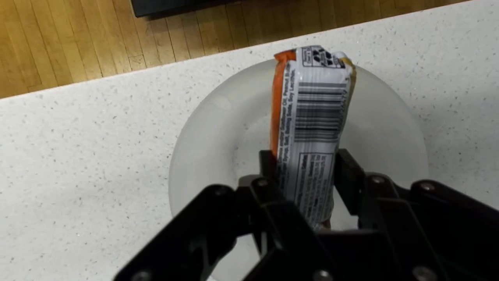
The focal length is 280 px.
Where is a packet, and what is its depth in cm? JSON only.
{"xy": [316, 74], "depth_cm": 13.7}
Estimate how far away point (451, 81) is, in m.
0.29
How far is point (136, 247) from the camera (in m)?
0.32
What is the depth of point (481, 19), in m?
0.28
